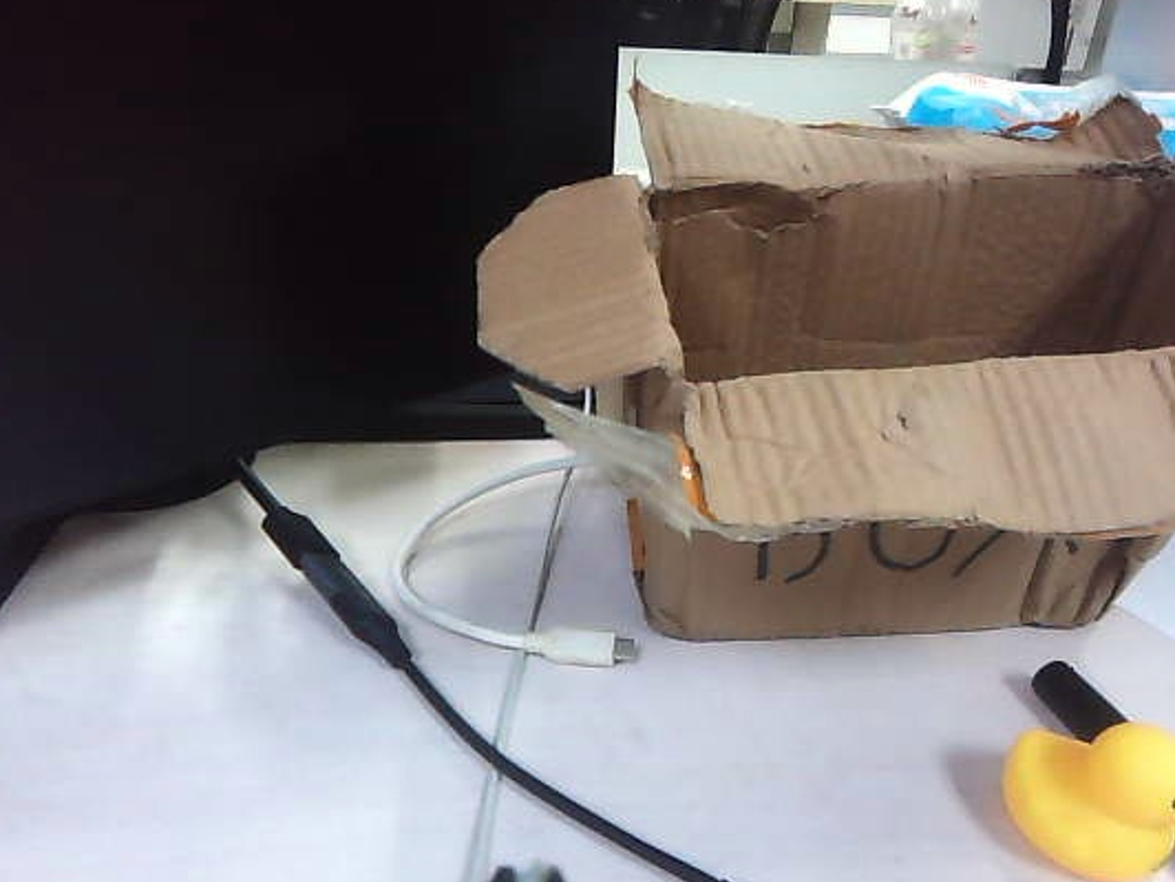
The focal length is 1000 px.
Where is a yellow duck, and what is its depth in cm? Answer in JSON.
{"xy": [1101, 805], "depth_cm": 27.8}
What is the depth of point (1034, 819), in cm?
28.9
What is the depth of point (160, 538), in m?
0.408
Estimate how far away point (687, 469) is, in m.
0.244
